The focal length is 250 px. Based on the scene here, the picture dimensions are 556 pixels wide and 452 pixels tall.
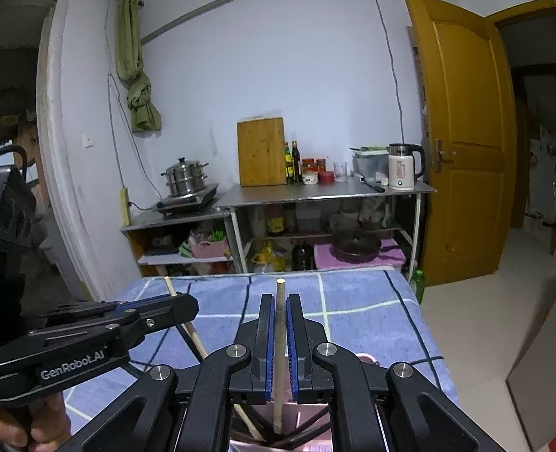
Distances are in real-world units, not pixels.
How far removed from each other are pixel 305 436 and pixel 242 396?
0.458 feet

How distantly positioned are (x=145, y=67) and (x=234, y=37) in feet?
2.29

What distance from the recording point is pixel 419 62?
1218mm

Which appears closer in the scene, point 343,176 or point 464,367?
point 464,367

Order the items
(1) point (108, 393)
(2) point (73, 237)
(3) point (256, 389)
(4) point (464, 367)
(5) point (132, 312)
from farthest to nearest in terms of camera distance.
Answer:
(2) point (73, 237) → (4) point (464, 367) → (1) point (108, 393) → (5) point (132, 312) → (3) point (256, 389)

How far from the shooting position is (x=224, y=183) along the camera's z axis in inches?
65.74

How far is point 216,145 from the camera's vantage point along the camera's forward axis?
158.4cm

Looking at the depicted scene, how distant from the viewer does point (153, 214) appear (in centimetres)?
142.1

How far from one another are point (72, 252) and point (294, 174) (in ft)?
4.76

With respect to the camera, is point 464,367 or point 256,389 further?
point 464,367

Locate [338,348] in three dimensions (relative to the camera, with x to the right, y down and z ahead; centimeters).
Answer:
(2.2, 4.3, 7.8)

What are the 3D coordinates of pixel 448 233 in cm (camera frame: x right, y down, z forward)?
(107.7, 2.8, 128.1)

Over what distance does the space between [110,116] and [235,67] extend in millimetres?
873

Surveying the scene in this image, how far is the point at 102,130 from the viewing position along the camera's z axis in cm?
112.4

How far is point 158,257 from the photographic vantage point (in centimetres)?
141.1

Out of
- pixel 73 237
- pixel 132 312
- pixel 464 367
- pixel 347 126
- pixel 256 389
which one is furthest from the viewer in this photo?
pixel 347 126

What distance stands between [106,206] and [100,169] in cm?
22.5

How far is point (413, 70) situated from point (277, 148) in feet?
3.72

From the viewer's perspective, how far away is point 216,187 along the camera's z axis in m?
1.52

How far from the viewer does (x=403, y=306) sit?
42.5cm

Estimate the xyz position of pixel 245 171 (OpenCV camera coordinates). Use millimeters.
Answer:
(-215, -362, 1588)

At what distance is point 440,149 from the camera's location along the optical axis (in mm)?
1112
